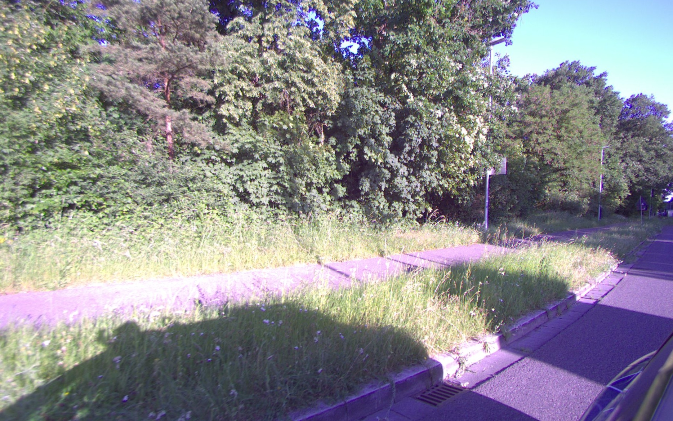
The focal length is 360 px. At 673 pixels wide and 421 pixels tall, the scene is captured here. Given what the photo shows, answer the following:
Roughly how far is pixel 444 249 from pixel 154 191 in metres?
8.55

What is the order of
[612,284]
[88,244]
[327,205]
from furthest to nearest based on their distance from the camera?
[327,205] → [612,284] → [88,244]

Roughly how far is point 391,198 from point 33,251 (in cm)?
1067

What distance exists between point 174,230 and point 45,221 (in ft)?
8.03

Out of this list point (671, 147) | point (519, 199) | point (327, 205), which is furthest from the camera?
point (671, 147)

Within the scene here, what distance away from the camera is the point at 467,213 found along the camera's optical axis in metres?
18.2

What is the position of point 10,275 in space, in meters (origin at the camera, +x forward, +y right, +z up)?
(5.27, -4.86, -0.93)

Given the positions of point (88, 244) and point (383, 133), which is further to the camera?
point (383, 133)

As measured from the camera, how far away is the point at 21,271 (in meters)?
5.45

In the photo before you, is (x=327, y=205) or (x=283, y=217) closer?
(x=283, y=217)

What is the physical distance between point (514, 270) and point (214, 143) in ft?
27.6

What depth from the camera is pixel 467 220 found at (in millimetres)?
18473

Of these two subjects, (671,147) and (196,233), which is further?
(671,147)

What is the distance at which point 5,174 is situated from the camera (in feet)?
21.6

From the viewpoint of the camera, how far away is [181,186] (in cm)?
957

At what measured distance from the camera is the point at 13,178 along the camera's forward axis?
6661 millimetres

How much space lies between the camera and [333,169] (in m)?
11.9

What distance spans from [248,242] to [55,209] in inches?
151

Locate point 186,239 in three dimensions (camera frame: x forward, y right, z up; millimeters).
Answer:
(7603, -3200, -590)

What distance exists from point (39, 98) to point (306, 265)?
6651 millimetres

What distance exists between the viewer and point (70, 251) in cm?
633

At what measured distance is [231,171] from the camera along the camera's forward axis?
1037 cm

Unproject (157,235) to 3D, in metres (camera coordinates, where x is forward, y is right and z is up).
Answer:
(7.45, -3.75, -0.50)
